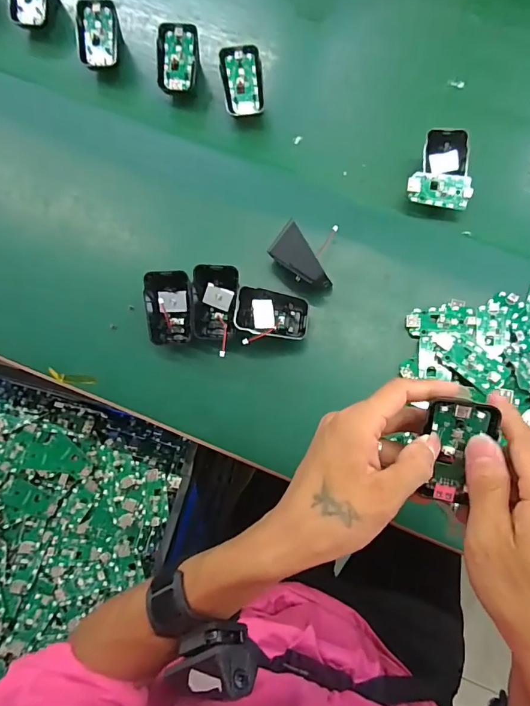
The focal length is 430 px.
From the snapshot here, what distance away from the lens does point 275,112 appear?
51.1 centimetres

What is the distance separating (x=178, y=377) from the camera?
0.43m

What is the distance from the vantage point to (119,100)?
0.58 metres

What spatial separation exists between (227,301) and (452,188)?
0.844 feet

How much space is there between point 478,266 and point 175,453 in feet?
1.33

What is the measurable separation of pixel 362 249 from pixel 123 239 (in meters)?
0.25

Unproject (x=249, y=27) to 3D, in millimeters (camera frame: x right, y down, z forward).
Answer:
(-12, -385, 555)

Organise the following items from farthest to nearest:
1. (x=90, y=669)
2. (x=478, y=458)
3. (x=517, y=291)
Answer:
(x=517, y=291), (x=90, y=669), (x=478, y=458)

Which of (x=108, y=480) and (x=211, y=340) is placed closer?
(x=211, y=340)

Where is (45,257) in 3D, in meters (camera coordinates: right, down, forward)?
(-0.223, -0.096, 0.484)

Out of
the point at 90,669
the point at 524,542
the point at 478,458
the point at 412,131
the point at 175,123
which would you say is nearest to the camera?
the point at 524,542

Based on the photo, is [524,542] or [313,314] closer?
[524,542]

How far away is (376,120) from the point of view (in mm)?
500

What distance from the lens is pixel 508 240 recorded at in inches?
17.31

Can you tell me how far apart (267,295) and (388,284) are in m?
0.12

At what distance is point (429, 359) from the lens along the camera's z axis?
0.40m

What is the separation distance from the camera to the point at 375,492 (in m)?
0.23

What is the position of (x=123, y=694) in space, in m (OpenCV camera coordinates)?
(-0.100, 0.245, 0.297)

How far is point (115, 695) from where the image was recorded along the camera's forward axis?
290 millimetres

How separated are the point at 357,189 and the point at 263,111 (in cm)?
14.1

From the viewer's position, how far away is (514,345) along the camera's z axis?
1.260ft

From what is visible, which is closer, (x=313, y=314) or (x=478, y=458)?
(x=478, y=458)

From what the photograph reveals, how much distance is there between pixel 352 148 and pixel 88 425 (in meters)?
0.45
